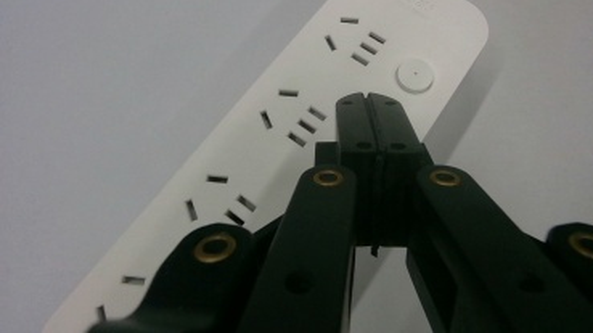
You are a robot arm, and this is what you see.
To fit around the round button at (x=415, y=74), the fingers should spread 0.6 in.
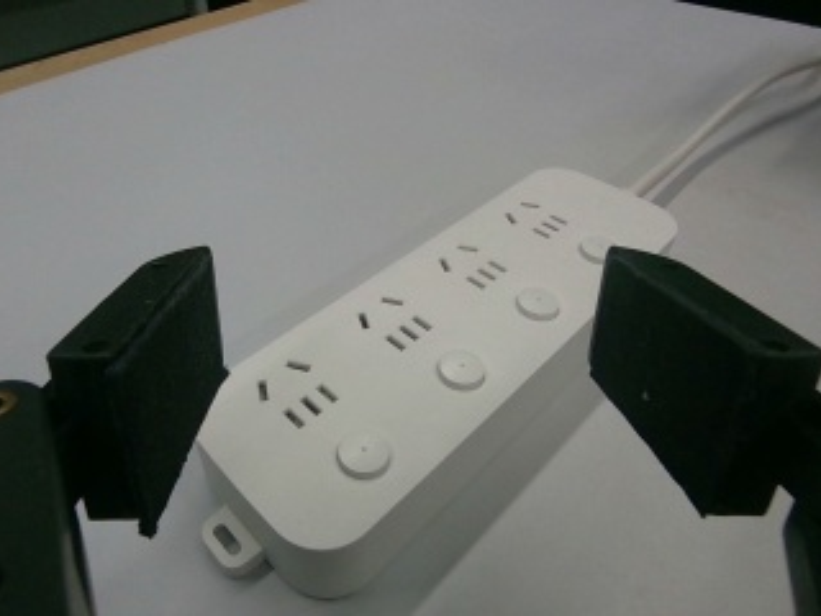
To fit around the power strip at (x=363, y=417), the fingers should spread 2.9 in.
